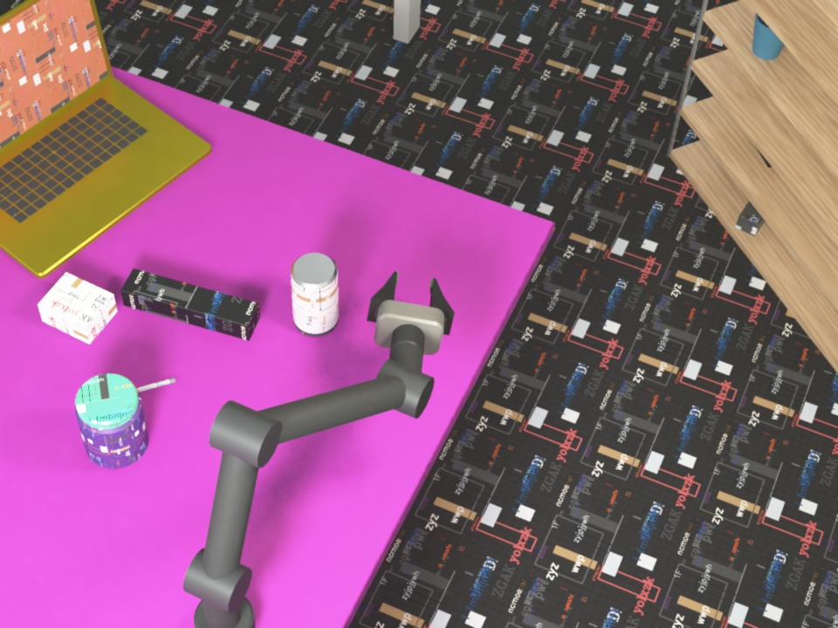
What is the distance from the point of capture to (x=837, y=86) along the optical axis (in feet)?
8.563

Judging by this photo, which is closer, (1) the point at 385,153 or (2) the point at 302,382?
(2) the point at 302,382

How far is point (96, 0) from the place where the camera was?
3484 millimetres

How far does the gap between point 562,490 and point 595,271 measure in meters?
0.525

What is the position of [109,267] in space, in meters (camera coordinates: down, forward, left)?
(-0.070, 2.234, 0.464)

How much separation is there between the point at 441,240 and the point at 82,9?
672 millimetres

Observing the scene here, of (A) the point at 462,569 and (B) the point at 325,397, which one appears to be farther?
(A) the point at 462,569

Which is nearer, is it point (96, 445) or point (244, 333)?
point (96, 445)

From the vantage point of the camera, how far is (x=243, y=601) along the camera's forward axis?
1874 mm

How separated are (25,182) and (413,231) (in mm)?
608

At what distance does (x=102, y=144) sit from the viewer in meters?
2.367

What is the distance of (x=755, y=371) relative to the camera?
290.0cm

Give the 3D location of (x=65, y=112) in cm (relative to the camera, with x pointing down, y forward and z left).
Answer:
(-32.5, 240.8, 57.1)

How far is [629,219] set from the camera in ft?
10.255

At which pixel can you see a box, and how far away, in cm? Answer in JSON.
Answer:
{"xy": [190, 304], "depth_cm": 215.0}

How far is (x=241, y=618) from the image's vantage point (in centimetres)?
185.9

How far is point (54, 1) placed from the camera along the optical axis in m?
2.281

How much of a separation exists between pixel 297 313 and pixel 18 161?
55.2cm
